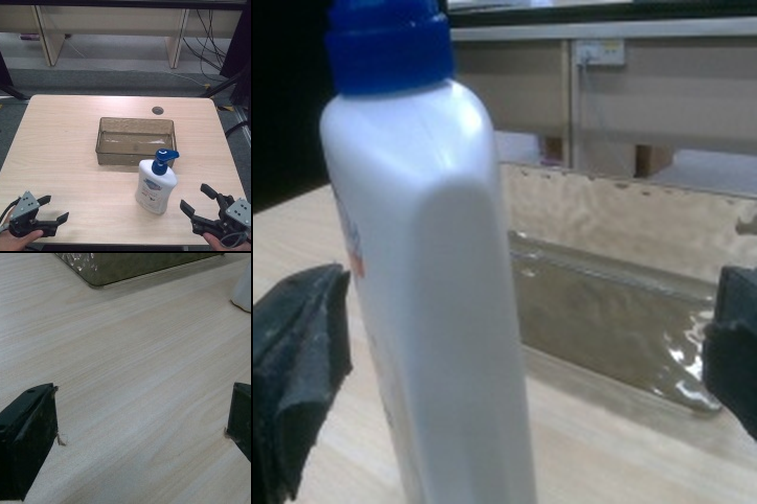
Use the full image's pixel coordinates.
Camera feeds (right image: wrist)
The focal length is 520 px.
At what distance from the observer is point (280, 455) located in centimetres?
7.0

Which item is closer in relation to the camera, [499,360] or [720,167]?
[499,360]

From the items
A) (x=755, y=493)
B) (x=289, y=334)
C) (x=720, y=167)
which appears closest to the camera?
(x=289, y=334)

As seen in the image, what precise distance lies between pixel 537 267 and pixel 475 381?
17.2cm

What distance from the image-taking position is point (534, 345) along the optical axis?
0.36 metres

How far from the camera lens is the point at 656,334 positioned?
293 millimetres

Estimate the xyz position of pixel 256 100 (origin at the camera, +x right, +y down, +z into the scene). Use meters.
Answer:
(-0.571, -0.347, 1.159)

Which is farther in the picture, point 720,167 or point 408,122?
point 720,167

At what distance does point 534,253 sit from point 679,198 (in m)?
0.14

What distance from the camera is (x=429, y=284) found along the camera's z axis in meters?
0.14

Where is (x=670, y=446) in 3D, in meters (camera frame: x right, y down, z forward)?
(0.087, 0.103, 0.275)

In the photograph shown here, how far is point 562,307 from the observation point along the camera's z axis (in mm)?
325

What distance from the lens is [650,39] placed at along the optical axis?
1638 mm

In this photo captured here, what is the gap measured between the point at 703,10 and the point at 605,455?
110.8 cm

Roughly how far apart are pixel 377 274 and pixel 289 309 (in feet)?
0.21

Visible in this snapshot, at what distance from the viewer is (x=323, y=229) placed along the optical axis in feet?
1.91

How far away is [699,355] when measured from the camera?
28.4cm
